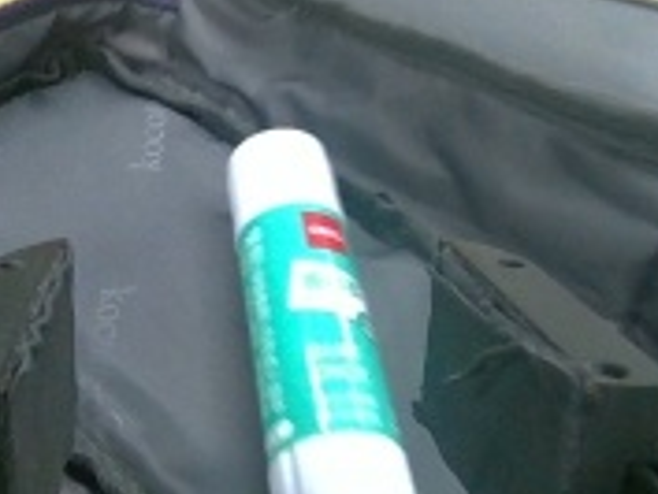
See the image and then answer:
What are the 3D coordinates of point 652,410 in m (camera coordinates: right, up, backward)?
(0.026, -0.014, -0.073)

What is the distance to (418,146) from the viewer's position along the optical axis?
0.685ft

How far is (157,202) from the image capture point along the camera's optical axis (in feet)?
0.691

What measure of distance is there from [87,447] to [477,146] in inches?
4.43

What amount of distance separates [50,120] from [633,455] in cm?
19.6

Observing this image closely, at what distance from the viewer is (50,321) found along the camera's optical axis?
0.265 feet

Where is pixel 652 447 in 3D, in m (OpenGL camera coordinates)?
(0.027, -0.017, -0.073)

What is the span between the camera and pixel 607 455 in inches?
2.86

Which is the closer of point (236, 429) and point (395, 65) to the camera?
point (236, 429)

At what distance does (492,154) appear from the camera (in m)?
0.197

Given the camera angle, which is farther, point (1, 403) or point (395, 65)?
point (395, 65)

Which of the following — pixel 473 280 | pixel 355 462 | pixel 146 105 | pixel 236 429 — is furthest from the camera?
pixel 146 105

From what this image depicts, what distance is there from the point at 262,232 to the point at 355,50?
65 millimetres

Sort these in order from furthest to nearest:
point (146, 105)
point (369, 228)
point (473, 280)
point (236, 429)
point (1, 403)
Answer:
point (146, 105), point (369, 228), point (236, 429), point (473, 280), point (1, 403)

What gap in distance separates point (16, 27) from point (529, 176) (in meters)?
0.144

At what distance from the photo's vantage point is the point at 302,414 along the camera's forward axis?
0.146 metres

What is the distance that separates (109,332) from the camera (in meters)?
0.184

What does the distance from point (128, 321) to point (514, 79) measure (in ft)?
0.338

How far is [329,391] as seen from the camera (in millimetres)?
148

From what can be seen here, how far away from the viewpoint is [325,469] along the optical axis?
0.139 m

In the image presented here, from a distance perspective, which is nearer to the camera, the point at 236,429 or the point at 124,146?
the point at 236,429

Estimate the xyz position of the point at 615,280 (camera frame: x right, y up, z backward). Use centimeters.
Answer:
(5.9, -0.7, -18.3)

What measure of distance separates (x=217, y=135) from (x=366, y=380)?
0.102 m
